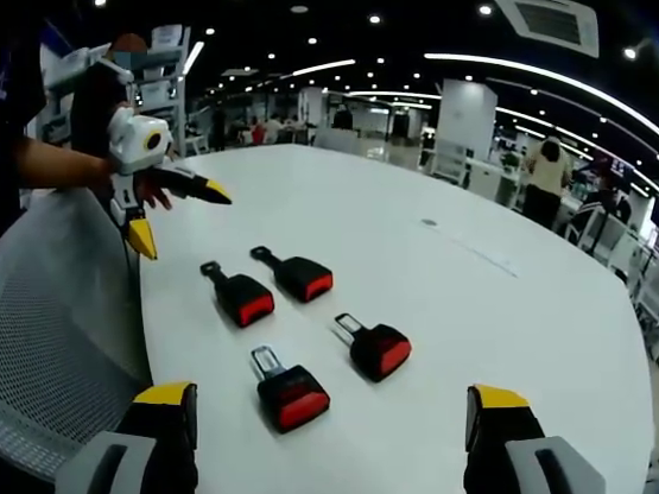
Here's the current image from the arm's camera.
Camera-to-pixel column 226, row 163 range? 1147 mm
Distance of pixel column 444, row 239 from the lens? 519 mm
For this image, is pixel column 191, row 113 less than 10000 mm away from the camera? Yes
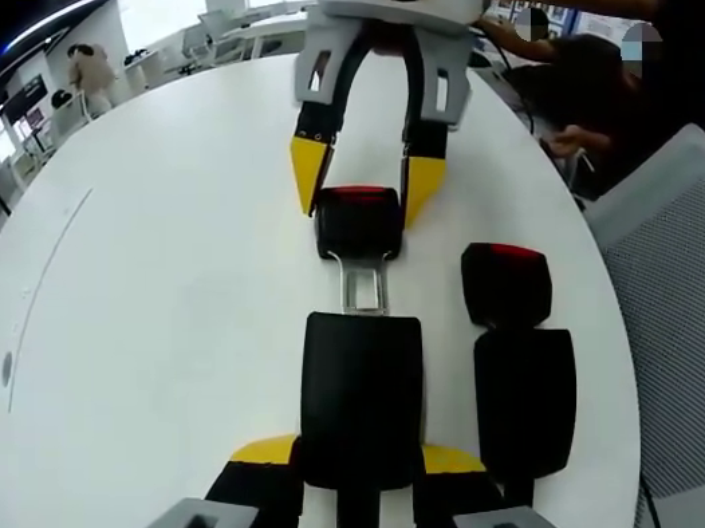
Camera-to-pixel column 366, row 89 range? 322 mm
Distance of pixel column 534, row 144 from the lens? 273 mm
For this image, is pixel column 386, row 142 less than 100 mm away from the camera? No
